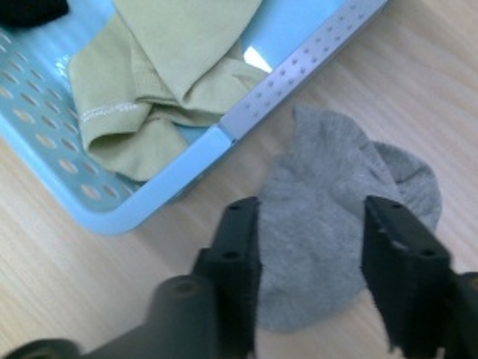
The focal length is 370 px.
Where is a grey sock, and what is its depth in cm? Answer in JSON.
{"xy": [320, 231], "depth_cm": 20.8}
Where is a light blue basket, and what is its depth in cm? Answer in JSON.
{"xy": [174, 183], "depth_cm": 14.1}
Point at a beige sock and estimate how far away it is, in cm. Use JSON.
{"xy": [156, 58], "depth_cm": 20.8}
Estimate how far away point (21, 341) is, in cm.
23.3
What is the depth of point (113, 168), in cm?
18.7
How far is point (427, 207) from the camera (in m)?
0.20
